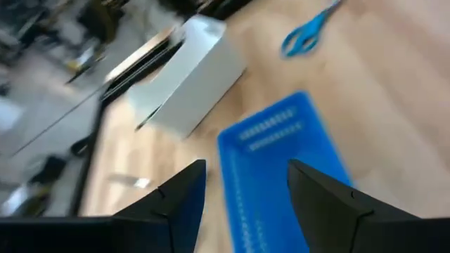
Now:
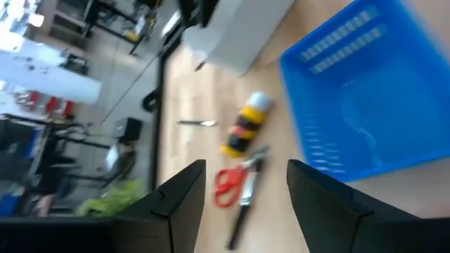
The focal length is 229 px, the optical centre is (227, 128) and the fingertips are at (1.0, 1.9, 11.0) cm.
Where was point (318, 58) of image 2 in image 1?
[251, 140]
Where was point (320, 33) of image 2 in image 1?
[255, 120]
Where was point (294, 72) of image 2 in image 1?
[230, 149]
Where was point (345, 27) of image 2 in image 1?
[275, 119]
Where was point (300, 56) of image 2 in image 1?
[237, 136]
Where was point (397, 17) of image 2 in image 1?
[310, 121]
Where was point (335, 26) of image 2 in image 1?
[267, 116]
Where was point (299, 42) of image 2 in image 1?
[237, 124]
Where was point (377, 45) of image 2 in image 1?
[299, 135]
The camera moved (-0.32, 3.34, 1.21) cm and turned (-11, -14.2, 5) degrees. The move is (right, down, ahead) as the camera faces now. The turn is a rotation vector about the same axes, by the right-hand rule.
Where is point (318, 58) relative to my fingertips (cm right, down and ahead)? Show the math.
Match in image 1: (251, 140)
Lens distortion: small
With the camera's turn undone = (251, 140) rotated by (11, 14.2, -5) degrees = (311, 90)
Parallax in y = 90 − 58 = 32 px
Pixels from centre = 90 − 128 = -38 px
Depth = (focal length × move down − pixels from centre × move ahead) ÷ parallax = (229 × 3.34 − (-38) × 1.21) ÷ 32 = (764.86 − (-45.98)) ÷ 32 = 810.84 ÷ 32 = 25.3 cm
Right of the camera ≈ 10.2 cm
Down from the camera ≈ -7.8 cm
From the fingertips = (right, down, depth) − fingertips = (10.2, -7.8, 25.3) − (1.0, 1.9, 11.0) = (9.2, -9.7, 14.3) cm
Between the fingers? no
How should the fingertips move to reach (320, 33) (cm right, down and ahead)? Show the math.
Match in image 1: (255, 120)
Lens distortion: small
With the camera's turn undone = (255, 120) rotated by (11, 14.2, -5) degrees = (315, 68)
Parallax in y = 68 − 33 = 35 px
Pixels from centre = 68 − 128 = -60 px
Depth = (focal length × move down − pixels from centre × move ahead) ÷ parallax = (229 × 3.34 − (-60) × 1.21) ÷ 35 = (764.86 − (-72.6)) ÷ 35 = 837.46 ÷ 35 = 23.9 cm
Right of the camera ≈ 9.8 cm
Down from the camera ≈ -10.1 cm
From the fingertips = (right, down, depth) − fingertips = (9.8, -10.1, 23.9) − (1.0, 1.9, 11.0) = (8.8, -12.0, 12.9) cm
Between the fingers? no
